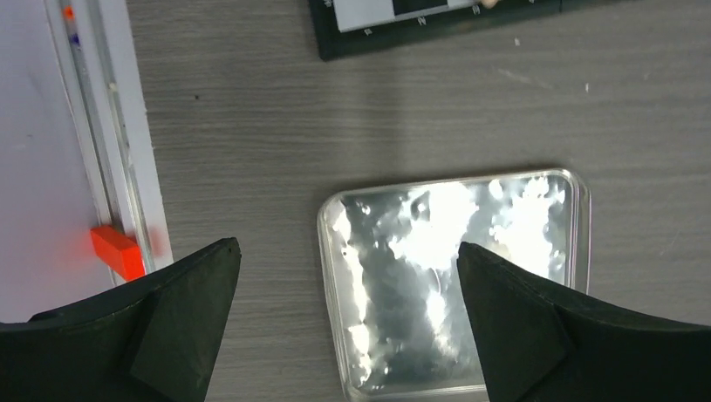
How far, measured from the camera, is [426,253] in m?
0.275

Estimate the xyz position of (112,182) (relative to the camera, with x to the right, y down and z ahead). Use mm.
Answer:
(-196, -15, 301)

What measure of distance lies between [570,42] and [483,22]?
63 millimetres

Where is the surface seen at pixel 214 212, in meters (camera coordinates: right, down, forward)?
(-0.102, 0.008, 0.271)

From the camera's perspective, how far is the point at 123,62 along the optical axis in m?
0.247

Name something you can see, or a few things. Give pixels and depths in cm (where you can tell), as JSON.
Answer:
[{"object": "orange block", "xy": [117, 251], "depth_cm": 27.8}, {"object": "tray", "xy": [455, 279]}]

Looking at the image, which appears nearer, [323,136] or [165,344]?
[165,344]

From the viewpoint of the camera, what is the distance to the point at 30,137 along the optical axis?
0.843ft

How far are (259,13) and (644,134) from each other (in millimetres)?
264

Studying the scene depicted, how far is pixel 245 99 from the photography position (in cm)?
24.8

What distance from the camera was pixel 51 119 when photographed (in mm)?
272

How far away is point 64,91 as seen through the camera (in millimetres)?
281

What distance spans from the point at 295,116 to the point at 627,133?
0.223 metres

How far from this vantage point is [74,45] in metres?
0.268

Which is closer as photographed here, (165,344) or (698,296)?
(165,344)

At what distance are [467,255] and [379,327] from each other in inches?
6.86

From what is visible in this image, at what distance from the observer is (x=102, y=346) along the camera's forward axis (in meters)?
0.068

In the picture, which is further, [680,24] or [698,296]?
[698,296]
